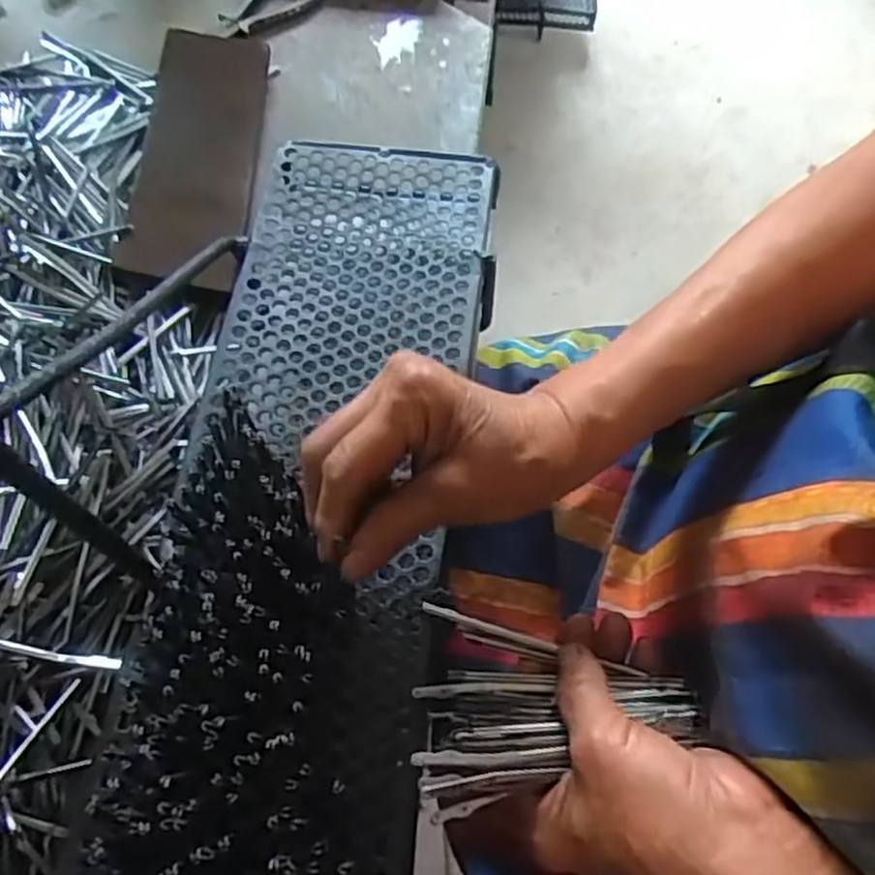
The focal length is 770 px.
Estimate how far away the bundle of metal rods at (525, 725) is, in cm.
32.7
